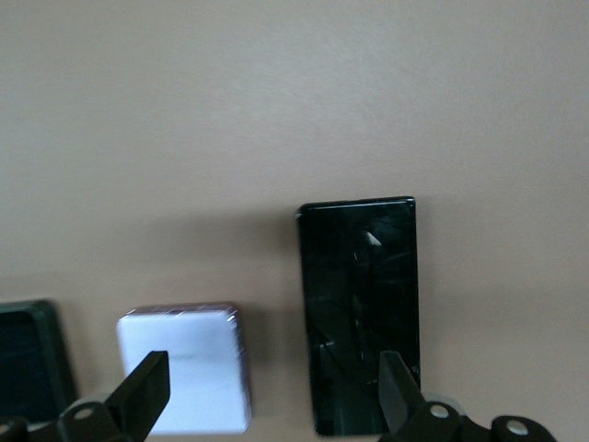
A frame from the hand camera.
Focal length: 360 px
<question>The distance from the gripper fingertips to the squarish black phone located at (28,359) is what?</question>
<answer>around 6.9 inches</answer>
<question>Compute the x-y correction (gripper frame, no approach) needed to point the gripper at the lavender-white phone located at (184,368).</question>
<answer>2.4 inches left / 1.3 inches down</answer>
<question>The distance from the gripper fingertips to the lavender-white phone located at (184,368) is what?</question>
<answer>around 3.6 inches</answer>
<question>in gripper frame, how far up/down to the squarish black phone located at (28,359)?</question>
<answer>1.1 inches down</answer>
